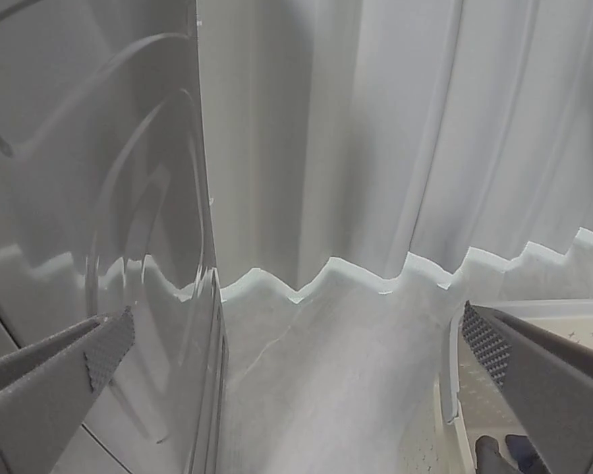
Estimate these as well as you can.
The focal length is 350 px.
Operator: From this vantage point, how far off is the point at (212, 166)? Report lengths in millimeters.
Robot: Around 628 millimeters
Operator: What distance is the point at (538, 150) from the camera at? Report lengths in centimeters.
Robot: Around 72.2 centimeters
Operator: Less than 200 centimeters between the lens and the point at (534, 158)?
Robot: Yes
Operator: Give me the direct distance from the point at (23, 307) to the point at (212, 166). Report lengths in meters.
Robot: Around 0.552 meters
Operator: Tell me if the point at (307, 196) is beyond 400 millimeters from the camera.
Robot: Yes
